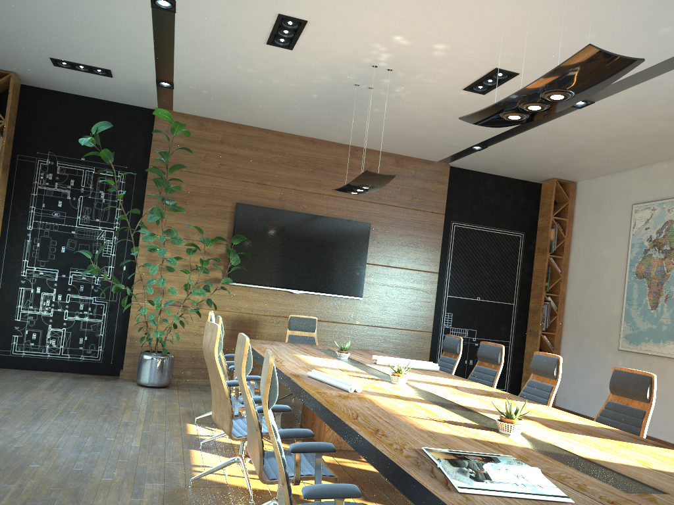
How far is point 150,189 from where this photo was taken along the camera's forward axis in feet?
26.2

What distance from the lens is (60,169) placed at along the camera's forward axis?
7753 mm

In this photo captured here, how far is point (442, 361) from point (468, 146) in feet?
10.5

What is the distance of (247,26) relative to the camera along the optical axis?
5212mm

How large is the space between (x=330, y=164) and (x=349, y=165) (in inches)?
12.1

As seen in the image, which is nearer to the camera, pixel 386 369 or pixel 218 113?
pixel 386 369

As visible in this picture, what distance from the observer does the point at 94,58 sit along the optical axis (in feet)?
21.0

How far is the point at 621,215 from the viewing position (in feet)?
27.6

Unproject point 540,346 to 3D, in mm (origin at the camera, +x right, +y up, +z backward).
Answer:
(3318, -1092, -9528)

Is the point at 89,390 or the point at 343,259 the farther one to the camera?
the point at 343,259

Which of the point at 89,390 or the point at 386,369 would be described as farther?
the point at 89,390

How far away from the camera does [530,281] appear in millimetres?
9734

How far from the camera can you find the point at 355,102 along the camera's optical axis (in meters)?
6.29

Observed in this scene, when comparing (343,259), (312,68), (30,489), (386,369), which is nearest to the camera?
(30,489)

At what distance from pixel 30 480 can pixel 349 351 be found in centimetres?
373

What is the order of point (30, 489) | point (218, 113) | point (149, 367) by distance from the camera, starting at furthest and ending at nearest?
point (218, 113) > point (149, 367) > point (30, 489)

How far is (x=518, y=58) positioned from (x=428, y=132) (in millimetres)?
2518

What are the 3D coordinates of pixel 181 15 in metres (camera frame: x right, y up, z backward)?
(-1.37, 2.33, -5.14)

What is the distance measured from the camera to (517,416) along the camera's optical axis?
9.93 feet

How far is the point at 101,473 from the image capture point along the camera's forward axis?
402 centimetres

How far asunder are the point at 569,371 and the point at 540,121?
165 inches

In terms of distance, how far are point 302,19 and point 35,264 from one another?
4990mm

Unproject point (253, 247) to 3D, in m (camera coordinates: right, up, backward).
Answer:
(-1.19, 0.45, -8.29)
